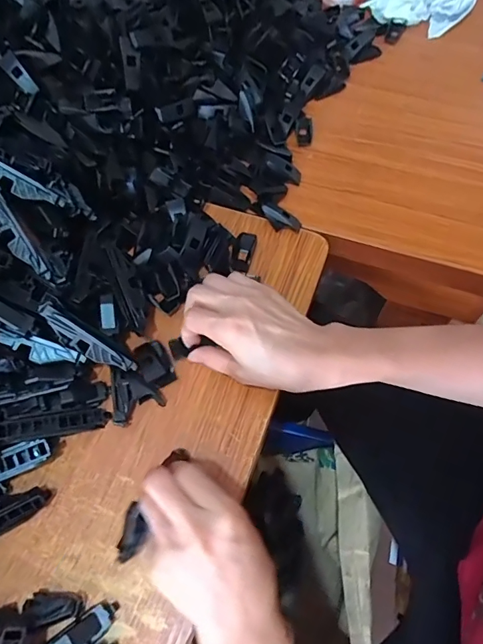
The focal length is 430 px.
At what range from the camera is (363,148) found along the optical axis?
476 millimetres

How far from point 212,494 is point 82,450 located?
0.440ft

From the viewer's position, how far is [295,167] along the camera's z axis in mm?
456

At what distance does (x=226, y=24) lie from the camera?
0.463 m

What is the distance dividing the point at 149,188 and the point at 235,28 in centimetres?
21.1

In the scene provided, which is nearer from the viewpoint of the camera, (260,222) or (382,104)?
(260,222)

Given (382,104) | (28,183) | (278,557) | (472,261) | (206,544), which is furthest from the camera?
(278,557)

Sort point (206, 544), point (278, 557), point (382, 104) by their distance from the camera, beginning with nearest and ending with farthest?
point (206, 544), point (382, 104), point (278, 557)

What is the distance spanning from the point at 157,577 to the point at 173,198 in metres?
0.321

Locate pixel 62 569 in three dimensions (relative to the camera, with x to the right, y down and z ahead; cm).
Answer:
(-12.6, 17.5, 30.1)

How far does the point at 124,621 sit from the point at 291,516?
1.516ft

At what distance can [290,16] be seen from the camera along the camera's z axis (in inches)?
19.97

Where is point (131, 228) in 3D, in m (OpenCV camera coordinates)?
(-0.106, -0.089, 0.422)

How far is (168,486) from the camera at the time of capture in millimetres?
263

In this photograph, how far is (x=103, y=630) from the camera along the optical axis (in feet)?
0.911

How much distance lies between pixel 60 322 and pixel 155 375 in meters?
0.081

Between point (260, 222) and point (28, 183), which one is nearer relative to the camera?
point (28, 183)

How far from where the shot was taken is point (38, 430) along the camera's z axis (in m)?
0.322

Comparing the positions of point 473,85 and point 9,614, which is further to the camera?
point 473,85

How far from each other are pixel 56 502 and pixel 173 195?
287mm

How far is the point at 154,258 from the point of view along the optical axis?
0.375 m

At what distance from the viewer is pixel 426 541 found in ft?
1.475

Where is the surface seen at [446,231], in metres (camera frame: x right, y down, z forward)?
(0.199, -0.087, 0.423)
